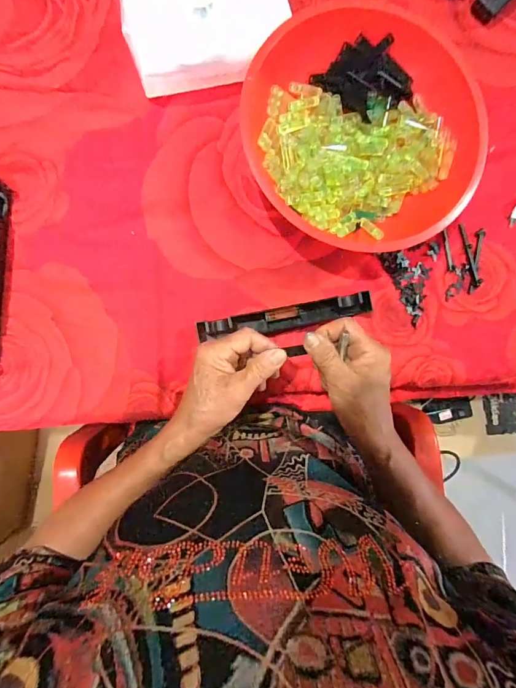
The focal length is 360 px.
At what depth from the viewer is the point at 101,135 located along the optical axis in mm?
391

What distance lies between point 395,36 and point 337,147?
4.80 inches

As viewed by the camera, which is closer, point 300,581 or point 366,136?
point 300,581

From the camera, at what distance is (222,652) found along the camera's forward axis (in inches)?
6.73

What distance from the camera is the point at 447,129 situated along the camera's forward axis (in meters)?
0.395

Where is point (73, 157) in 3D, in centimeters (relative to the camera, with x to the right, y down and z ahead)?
(-20.4, -20.6, 38.5)

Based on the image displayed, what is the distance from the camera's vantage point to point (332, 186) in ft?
1.274

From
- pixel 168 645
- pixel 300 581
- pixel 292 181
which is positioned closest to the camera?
pixel 168 645

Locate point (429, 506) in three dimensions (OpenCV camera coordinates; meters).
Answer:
(0.161, 0.152, 0.345)

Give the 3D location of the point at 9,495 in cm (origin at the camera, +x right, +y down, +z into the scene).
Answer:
(-52.0, 31.5, 74.7)

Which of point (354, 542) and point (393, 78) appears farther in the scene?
point (393, 78)

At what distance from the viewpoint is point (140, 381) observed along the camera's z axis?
1.274ft

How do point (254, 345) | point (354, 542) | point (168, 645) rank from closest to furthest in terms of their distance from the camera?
point (168, 645), point (354, 542), point (254, 345)

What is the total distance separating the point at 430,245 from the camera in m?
0.441

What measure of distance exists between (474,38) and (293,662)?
66.3cm

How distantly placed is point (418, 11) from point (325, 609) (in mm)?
632

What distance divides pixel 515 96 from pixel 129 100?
483mm

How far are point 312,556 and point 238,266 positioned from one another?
0.933 feet

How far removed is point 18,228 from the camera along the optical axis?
0.373 metres

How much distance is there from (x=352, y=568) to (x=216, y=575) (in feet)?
0.272

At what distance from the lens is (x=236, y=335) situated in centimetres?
32.0

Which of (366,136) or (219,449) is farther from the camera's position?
(366,136)

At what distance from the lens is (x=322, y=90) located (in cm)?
40.2
